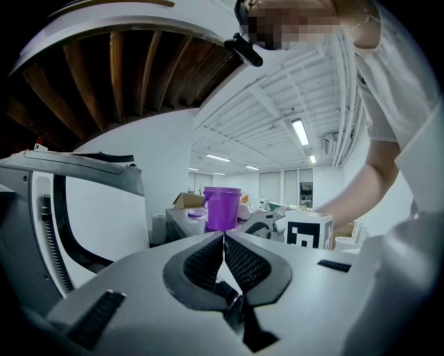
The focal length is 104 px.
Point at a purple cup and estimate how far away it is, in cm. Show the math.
Pixel: (222, 207)
Opposite edges: (207, 209), (237, 209)
Apparent size = 237 − 207 = 30 px
Physical size ≈ 12.2 cm
Depth = focal length × physical size / apparent size = 104 × 12.2 / 30 = 42.3 cm
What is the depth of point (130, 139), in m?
1.06
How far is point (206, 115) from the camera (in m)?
2.21
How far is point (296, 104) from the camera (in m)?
1.54
